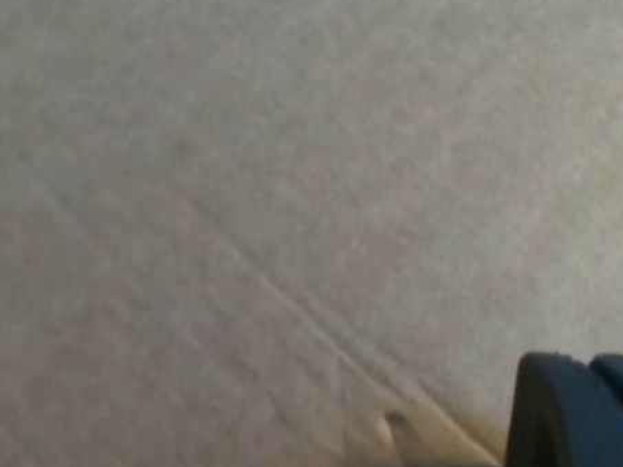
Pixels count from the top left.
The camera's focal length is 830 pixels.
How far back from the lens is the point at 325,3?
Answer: Looks like 15.1 cm.
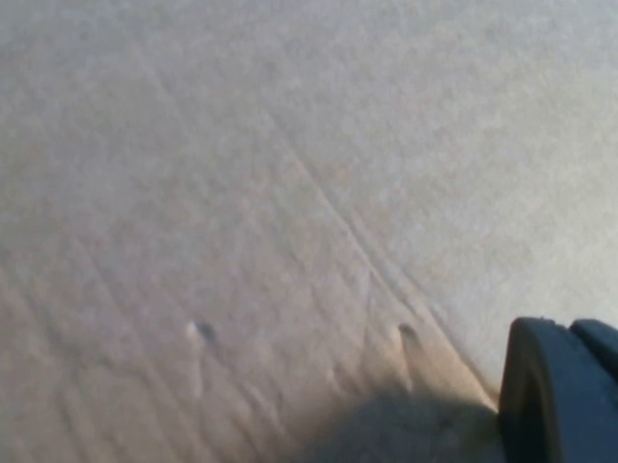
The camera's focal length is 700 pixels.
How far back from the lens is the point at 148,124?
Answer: Looks like 10.6 cm.
